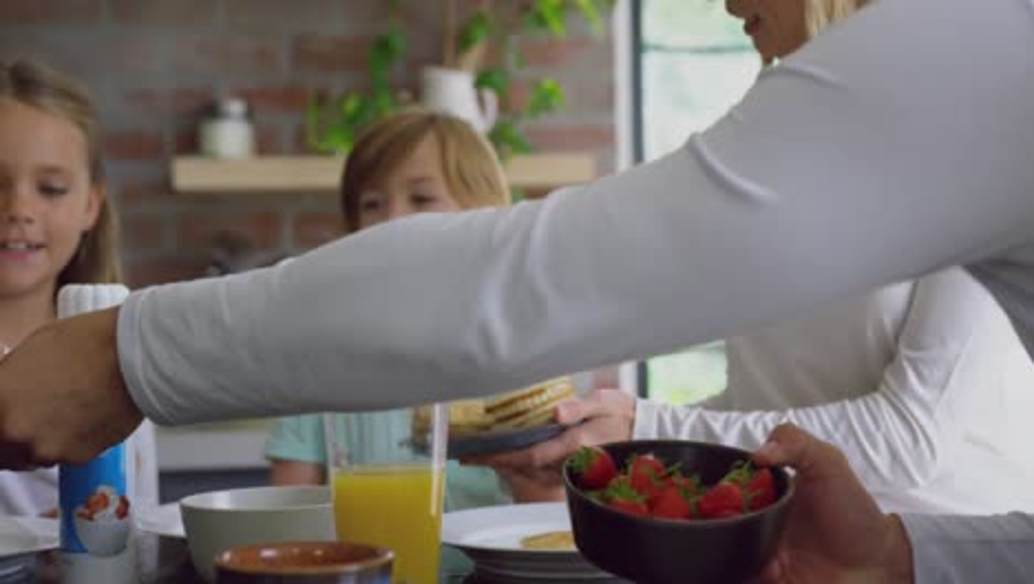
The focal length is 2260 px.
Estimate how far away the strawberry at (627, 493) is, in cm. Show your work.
Opposite edges: (606, 496), (646, 496)
Actual size ~ 2.6 cm
Apparent size = 646 - 606 = 40 px
Distance from the camera = focal length * actual size / apparent size = 2260 * 2.6 / 40 = 146.9 cm
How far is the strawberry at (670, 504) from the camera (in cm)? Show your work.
Opposite edges: (650, 505), (690, 505)
Actual size ~ 2.6 cm
Apparent size = 690 - 650 = 40 px
Distance from the camera = focal length * actual size / apparent size = 2260 * 2.6 / 40 = 146.9 cm
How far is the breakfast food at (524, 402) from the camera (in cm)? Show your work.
Opposite edges: (486, 418), (574, 391)
Actual size ~ 8.0 cm
Apparent size = sqrt((574 - 486)**2 + (418 - 391)**2) = 92 px
Distance from the camera = focal length * actual size / apparent size = 2260 * 8.0 / 92 = 196.5 cm
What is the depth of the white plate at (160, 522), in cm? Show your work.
Opposite edges: (136, 522), (182, 522)
Actual size ~ 3.9 cm
Apparent size = 182 - 136 = 46 px
Distance from the camera = focal length * actual size / apparent size = 2260 * 3.9 / 46 = 191.6 cm
